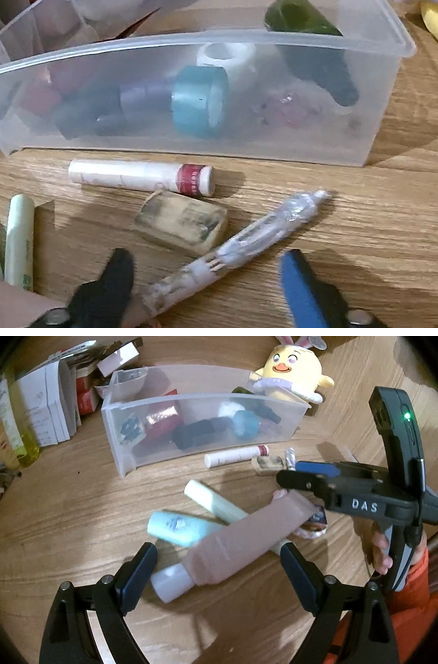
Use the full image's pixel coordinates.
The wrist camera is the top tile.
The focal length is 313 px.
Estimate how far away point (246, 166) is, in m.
0.163
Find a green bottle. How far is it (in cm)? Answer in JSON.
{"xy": [307, 21], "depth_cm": 17.0}
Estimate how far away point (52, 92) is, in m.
0.150
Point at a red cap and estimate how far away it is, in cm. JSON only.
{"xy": [195, 180], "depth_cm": 14.6}
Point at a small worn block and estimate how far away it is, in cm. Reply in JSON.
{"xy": [184, 223], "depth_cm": 13.7}
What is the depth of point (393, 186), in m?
0.139
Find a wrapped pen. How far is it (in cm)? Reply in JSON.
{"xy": [242, 243], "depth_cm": 12.3}
